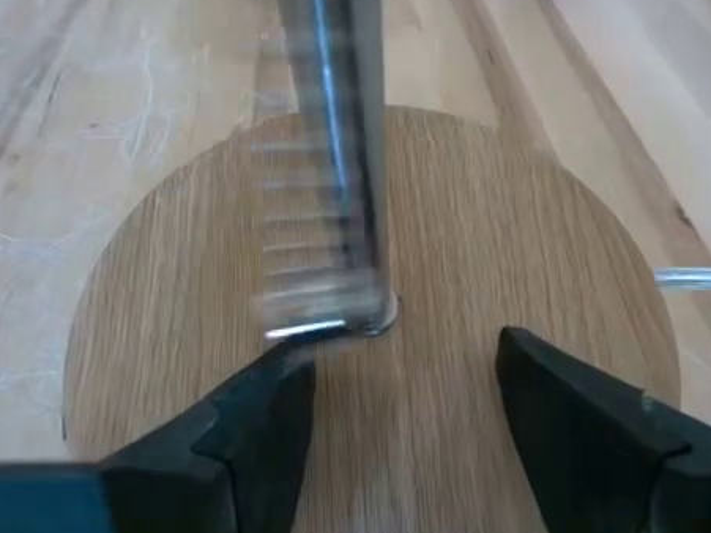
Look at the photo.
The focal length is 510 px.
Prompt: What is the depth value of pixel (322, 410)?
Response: 11.2 centimeters

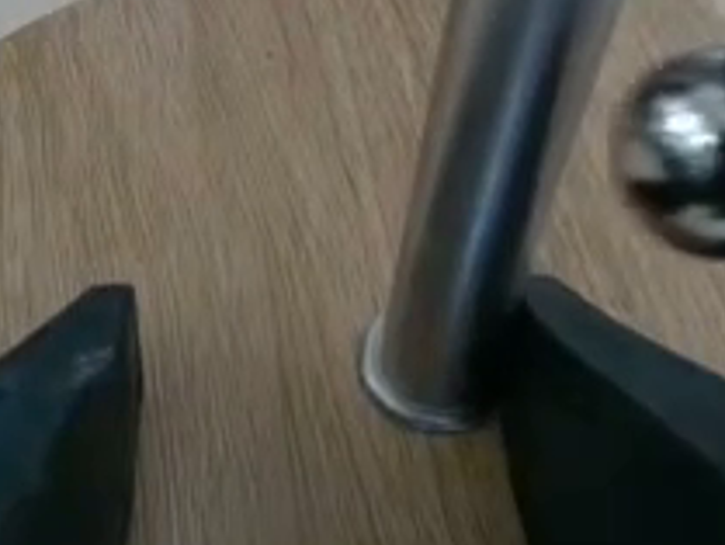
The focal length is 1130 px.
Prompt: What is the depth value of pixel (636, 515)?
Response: 8.2 centimeters

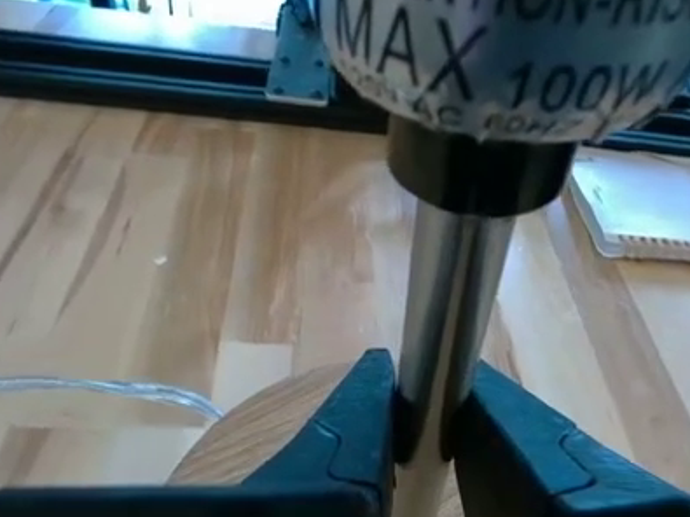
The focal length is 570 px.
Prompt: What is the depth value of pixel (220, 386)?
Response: 28.9 centimeters

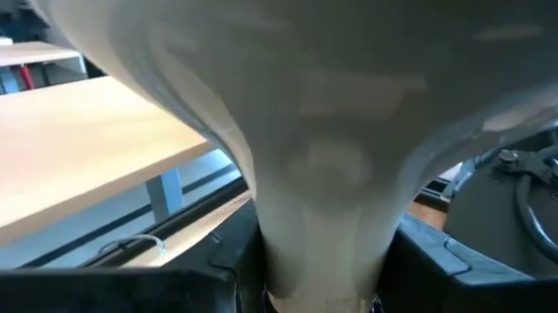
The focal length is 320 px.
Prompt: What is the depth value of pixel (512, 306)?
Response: 4.3 centimeters

